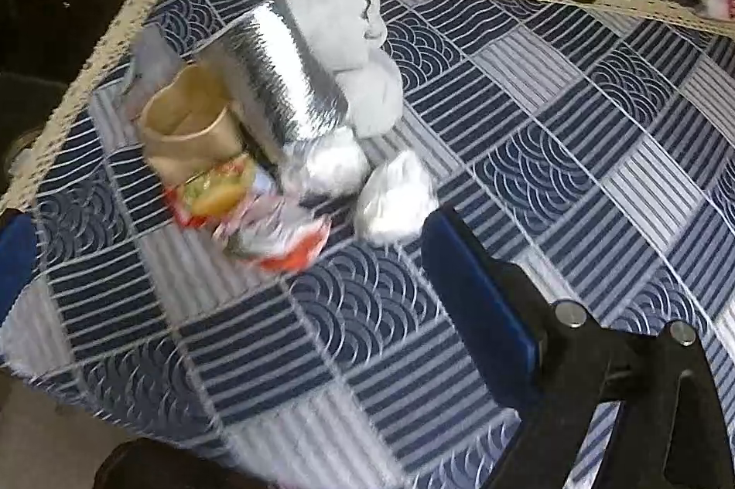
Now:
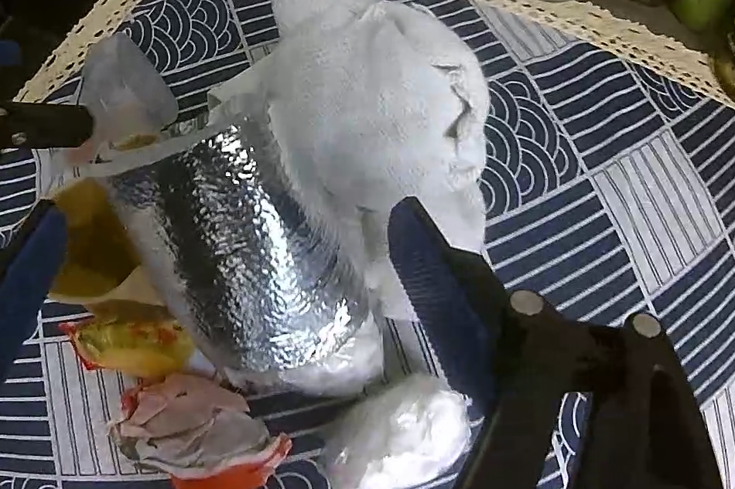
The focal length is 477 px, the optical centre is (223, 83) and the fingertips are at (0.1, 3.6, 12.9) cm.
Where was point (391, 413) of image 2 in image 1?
[383, 171]
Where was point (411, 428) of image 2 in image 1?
[395, 173]
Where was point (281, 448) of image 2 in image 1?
[326, 221]
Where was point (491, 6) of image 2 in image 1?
out of view
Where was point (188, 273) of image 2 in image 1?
[255, 86]
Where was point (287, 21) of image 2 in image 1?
out of view
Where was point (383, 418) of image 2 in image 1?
[379, 177]
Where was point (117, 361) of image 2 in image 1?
[208, 200]
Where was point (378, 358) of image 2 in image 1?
[363, 158]
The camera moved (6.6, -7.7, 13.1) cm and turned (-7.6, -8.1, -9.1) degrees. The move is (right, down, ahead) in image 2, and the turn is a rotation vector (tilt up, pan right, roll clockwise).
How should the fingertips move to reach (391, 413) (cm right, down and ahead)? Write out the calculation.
Match in image 1: (383, 171)
Lens distortion: too large to triangulate
Depth by eye ≈ 12.5 cm
Right of the camera ≈ 5.7 cm
Down from the camera ≈ 11.2 cm
From the fingertips = (right, down, depth) − fingertips = (5.7, 11.2, 12.5) − (0.1, 3.6, 12.9) = (5.6, 7.6, -0.4) cm
Would the fingertips close on that exact spot? no
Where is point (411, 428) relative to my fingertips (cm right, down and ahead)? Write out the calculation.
Match in image 1: (395, 173)
Lens distortion: too large to triangulate
Depth by eye ≈ 11.6 cm
Right of the camera ≈ 6.1 cm
Down from the camera ≈ 11.3 cm
From the fingertips = (right, down, depth) − fingertips = (6.1, 11.3, 11.6) − (0.1, 3.6, 12.9) = (6.0, 7.7, -1.3) cm
Would the fingertips close on that exact spot? no
